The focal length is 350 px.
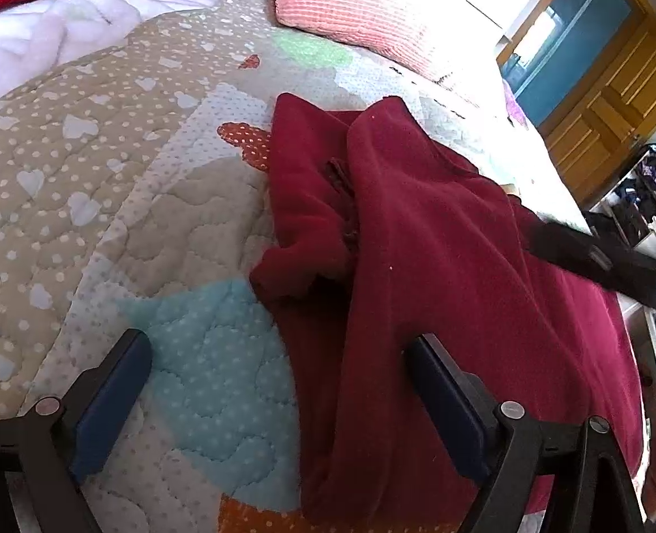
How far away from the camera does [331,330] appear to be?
12.7 centimetres

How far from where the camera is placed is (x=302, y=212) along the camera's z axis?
0.450 ft

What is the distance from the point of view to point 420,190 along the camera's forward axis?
0.563 ft

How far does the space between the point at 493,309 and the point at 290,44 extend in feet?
0.92

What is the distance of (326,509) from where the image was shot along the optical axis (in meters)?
0.09

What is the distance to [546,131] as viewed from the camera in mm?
2432

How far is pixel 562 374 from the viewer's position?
160 millimetres

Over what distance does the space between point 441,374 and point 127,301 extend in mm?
101

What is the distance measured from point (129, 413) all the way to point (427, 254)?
123 mm

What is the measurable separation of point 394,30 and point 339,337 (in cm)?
38.0

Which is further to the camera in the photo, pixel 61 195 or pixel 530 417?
pixel 61 195

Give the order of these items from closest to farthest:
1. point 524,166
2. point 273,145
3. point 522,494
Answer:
point 522,494 < point 273,145 < point 524,166

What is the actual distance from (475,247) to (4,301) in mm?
199

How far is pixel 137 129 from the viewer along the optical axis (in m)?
0.14

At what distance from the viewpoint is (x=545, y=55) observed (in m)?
2.02

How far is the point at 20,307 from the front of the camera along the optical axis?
0.250 ft

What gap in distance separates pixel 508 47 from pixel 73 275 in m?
2.49

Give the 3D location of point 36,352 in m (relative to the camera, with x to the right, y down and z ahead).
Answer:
(-0.084, 0.027, 0.074)

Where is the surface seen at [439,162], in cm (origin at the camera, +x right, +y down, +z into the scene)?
(7.6, -6.8, 21.8)

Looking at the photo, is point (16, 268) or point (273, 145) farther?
point (273, 145)

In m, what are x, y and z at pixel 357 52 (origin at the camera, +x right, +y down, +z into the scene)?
(0.041, -0.242, 0.347)

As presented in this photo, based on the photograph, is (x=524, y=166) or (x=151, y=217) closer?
(x=151, y=217)

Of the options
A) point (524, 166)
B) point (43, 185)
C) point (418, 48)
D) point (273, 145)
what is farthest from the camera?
point (524, 166)
